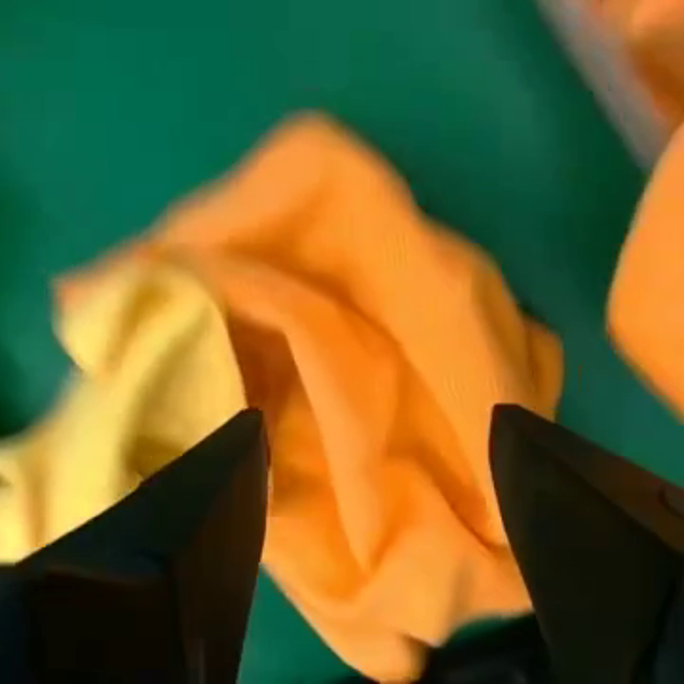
1. Alignment to the green tray seen at (92, 132), two components please: lateral and vertical.
10.2 centimeters to the left, 4.7 centimeters up
2. Would a move to the left bring the gripper in line with the yellow towel seen at (122, 380)? (Y/N)
Y
3. Robot, how far forward along the tool axis is the loose orange towel seen at (365, 388) from your fingertips?
approximately 9.2 centimeters
4. Determine whether the gripper is lined up with the loose orange towel seen at (365, 388) to a tolerance of 2 centimeters. (Y/N)
N
